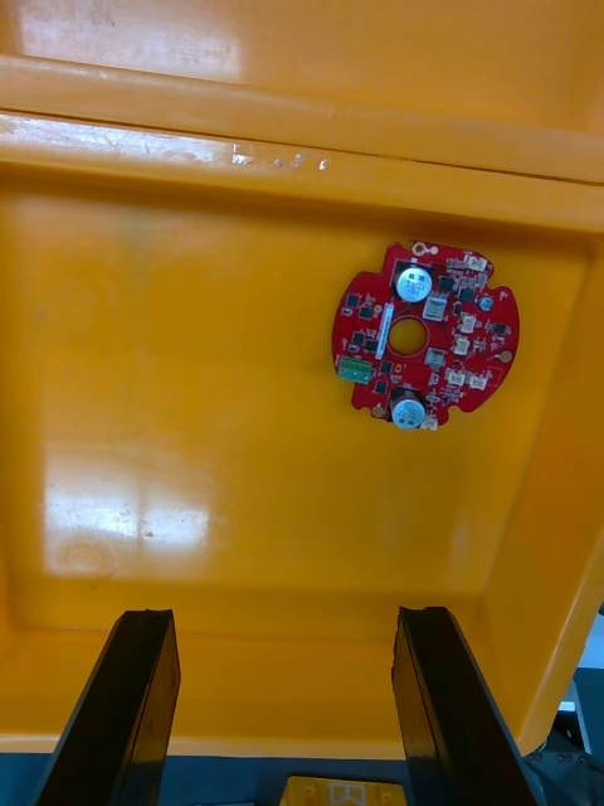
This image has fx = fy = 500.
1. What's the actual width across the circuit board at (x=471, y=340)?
Probably around 9 cm.
